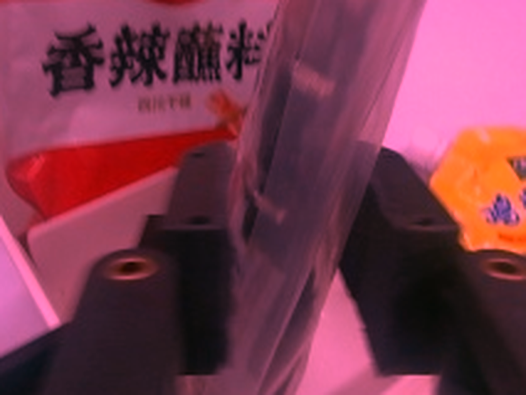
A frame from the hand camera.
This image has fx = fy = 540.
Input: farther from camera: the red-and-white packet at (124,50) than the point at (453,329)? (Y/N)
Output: Y.
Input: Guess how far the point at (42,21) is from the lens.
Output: 17.8 cm.
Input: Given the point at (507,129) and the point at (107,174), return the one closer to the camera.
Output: The point at (107,174).
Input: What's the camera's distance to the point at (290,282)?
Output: 9.1 cm.
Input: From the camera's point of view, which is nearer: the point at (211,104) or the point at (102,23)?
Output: The point at (102,23).
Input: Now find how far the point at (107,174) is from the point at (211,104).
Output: 5.9 cm.
